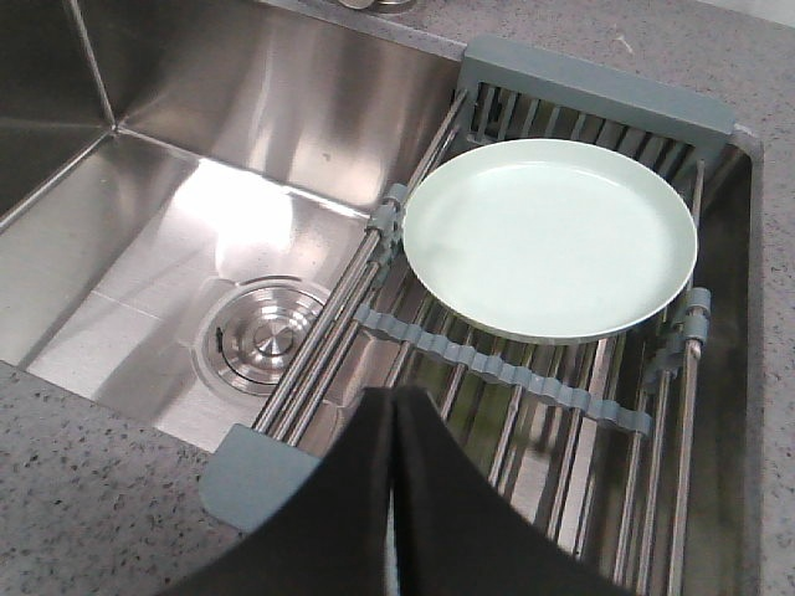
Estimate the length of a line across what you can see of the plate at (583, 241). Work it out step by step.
Physical span ≈ 17.6 cm
Endpoints: (403, 241), (696, 241)
Span in the image = 696 - 403 = 293 px
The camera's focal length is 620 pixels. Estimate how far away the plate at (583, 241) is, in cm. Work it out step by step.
Distance = focal length · physical span / span in the image = 620 · 17.6 / 293 = 37.2 cm
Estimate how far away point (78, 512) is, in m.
0.224
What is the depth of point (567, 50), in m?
0.467
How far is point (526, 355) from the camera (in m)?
0.376
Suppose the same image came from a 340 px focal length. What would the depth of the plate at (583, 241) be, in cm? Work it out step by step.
Distance = focal length · physical span / span in the image = 340 · 17.6 / 293 = 20.4 cm
